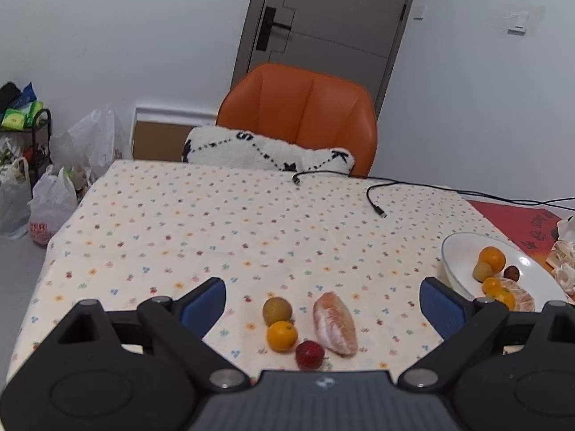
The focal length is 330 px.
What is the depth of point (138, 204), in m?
0.375
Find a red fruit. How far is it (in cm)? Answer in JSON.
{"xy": [309, 354], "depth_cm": 23.3}
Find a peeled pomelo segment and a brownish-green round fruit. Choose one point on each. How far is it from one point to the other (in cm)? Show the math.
Peeled pomelo segment: at (335, 323), depth ≈ 26.8 cm
Brownish-green round fruit: at (277, 309), depth ≈ 26.7 cm
Gap in the image plane ≈ 5.0 cm
Depth gap = 26.8 − 26.7 = 0.1 cm
Distance = √(gap in the image plane² + depth gap²) = √(5.0² + 0.1²) = 5.0 cm
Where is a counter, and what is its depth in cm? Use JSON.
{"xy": [194, 217], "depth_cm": 38.8}
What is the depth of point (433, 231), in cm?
53.0
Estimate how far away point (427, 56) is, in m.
1.540
